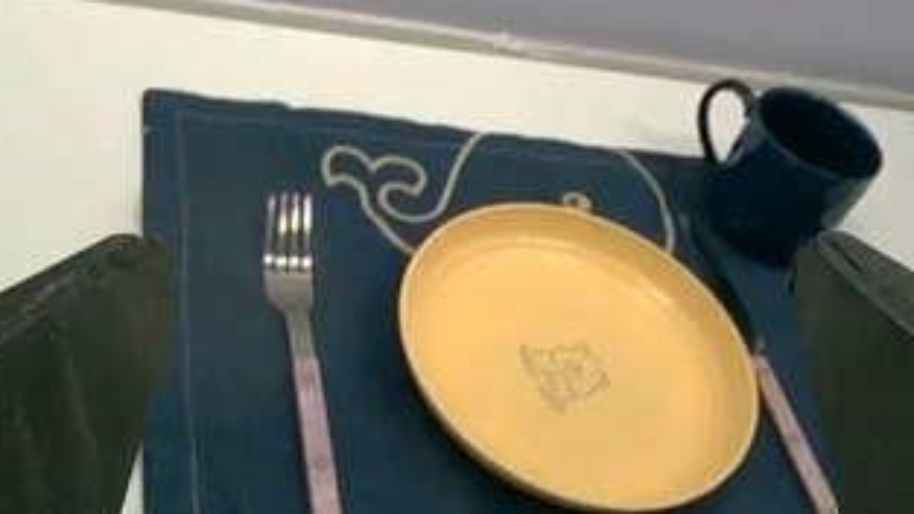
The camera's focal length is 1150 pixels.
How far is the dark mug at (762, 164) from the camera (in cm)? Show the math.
True span: about 11.1 cm
Edge pixels: (710, 218), (827, 100)
Span in pixels = sqrt((827 - 710)^2 + (218 - 100)^2) = 166 px
Distance from the camera = focal length * true span / span in pixels = 1150 * 11.1 / 166 = 76.9 cm
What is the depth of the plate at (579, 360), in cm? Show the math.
True span: about 19.9 cm
Edge pixels: (408, 274), (750, 446)
Span in pixels = sqrt((750 - 408)^2 + (446 - 274)^2) = 383 px
Distance from the camera = focal length * true span / span in pixels = 1150 * 19.9 / 383 = 59.8 cm
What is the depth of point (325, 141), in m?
0.684
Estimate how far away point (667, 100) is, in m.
0.853
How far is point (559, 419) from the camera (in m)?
0.580
